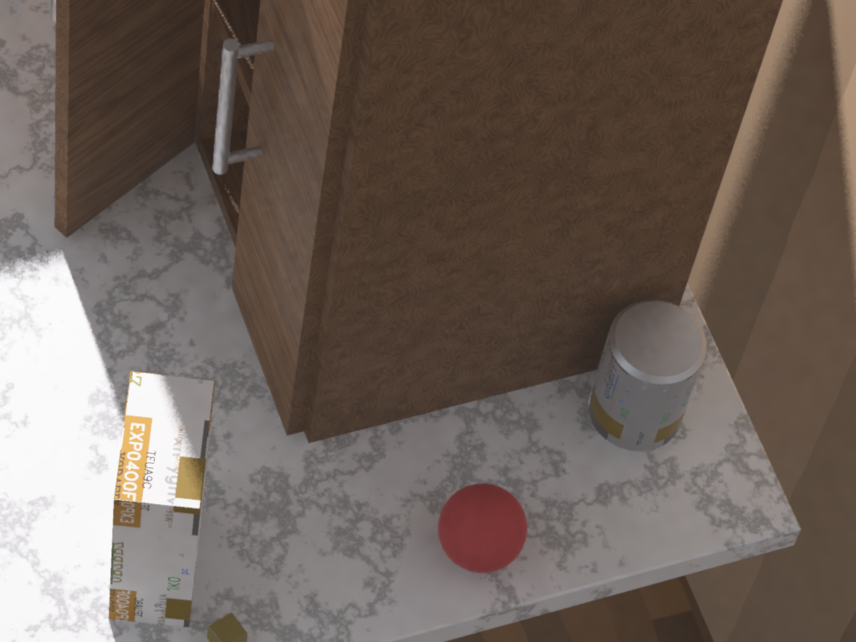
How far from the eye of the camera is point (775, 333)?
2.779 meters

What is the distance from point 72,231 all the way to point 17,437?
0.614 feet

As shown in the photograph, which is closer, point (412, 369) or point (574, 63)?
point (574, 63)

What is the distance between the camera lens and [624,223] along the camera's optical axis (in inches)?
84.80

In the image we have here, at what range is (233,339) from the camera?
7.593 feet

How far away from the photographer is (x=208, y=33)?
227.2 cm

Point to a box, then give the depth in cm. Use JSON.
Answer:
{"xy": [160, 498], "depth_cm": 202.7}

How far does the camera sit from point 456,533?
218.5 cm

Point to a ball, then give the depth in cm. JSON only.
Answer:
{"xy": [482, 527], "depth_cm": 217.9}

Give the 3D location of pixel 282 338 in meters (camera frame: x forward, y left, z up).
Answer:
(2.208, 0.108, -0.013)

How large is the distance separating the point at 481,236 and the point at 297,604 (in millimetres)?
317

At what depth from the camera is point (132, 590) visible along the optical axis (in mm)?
2135

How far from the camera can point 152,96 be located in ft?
7.516

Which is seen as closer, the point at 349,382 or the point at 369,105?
the point at 369,105

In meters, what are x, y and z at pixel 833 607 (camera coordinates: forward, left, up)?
(2.801, -0.381, -0.269)

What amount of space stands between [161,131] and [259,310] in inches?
7.27

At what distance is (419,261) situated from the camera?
209.7 cm

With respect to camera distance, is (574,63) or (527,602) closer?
(574,63)

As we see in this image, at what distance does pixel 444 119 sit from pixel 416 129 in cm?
1.9
